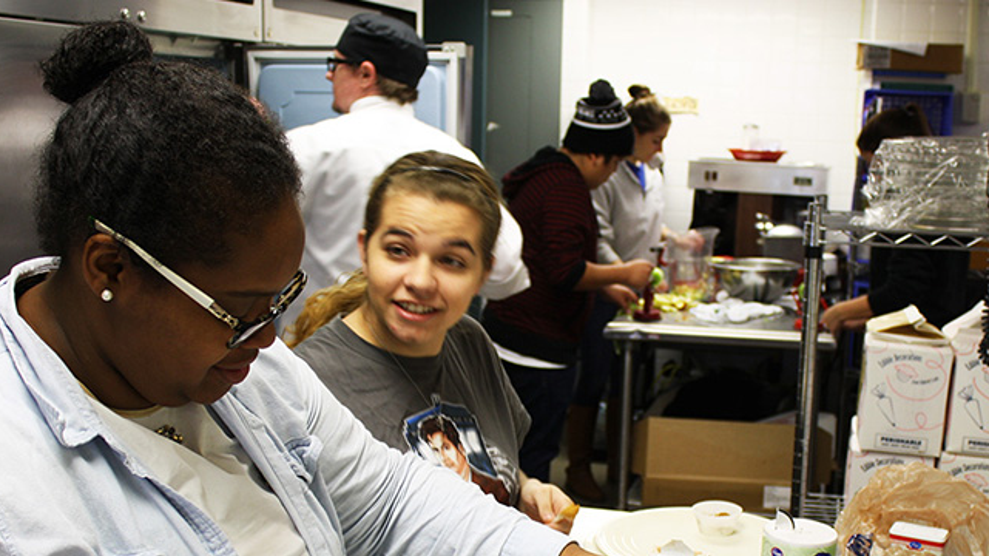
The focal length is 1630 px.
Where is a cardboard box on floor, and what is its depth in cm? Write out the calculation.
Pixel: (721, 462)
Edge pixels: (633, 459), (832, 465)
Span in pixels = √((832 - 633)² + (465 - 459)²) = 199 px
Real span ≈ 42.6 cm
Distance from the camera = focal length · real span / span in pixels = 1630 · 42.6 / 199 = 348.9 cm
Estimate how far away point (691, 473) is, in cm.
350.2
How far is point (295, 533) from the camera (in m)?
1.49
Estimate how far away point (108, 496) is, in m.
1.31
